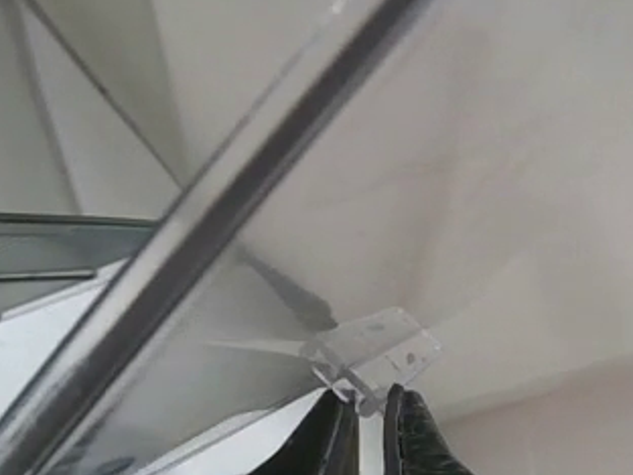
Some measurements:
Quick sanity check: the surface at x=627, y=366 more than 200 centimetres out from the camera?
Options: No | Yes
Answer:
No
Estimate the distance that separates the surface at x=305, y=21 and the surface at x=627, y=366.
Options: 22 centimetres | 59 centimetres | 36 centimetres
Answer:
59 centimetres
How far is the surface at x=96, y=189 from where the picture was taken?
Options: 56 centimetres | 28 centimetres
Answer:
56 centimetres
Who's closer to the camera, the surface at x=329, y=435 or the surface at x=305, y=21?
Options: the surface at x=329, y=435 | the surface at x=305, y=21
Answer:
the surface at x=329, y=435
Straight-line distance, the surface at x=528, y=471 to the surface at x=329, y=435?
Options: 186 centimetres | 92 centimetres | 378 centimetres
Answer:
92 centimetres
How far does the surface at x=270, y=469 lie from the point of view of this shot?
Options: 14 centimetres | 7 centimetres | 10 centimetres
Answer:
10 centimetres
